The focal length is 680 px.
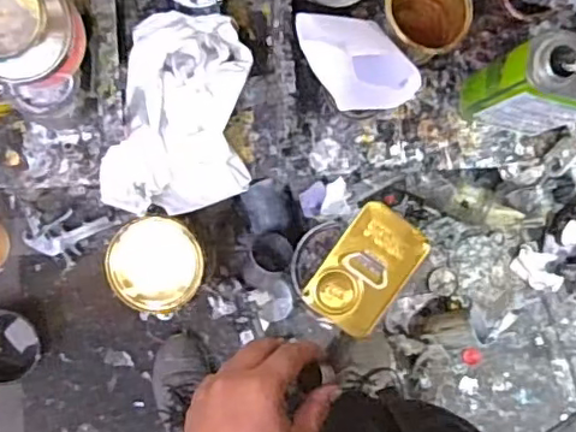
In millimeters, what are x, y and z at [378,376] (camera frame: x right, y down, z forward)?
(174, 308, 1286)

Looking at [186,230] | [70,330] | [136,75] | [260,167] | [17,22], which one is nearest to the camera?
[17,22]

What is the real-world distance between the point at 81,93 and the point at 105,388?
0.76m

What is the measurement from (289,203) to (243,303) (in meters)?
0.22

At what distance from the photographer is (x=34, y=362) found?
4.206 ft

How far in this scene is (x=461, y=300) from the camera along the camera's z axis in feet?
4.43

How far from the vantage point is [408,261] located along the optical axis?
0.91 meters

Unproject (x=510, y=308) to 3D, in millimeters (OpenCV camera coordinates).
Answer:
(451, 188, 1359)

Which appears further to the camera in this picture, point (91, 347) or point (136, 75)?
point (91, 347)

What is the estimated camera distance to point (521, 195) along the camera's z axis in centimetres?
130.4

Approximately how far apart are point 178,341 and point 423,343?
1.568ft

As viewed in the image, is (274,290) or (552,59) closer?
(552,59)

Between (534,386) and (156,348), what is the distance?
761mm

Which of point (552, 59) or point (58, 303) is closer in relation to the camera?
point (552, 59)

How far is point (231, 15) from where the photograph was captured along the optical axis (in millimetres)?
785

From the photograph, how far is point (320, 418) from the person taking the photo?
488 millimetres

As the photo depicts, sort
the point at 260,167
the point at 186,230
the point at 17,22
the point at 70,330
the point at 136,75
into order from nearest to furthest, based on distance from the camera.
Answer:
1. the point at 17,22
2. the point at 136,75
3. the point at 260,167
4. the point at 186,230
5. the point at 70,330

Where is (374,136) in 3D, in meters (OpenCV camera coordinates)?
(0.102, -0.092, 0.810)

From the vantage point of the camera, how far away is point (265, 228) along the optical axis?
51.34 inches

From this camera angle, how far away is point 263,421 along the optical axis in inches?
17.61

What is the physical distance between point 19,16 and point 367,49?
1.084 ft

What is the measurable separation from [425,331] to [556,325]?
0.919 ft

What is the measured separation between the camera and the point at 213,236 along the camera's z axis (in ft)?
4.36
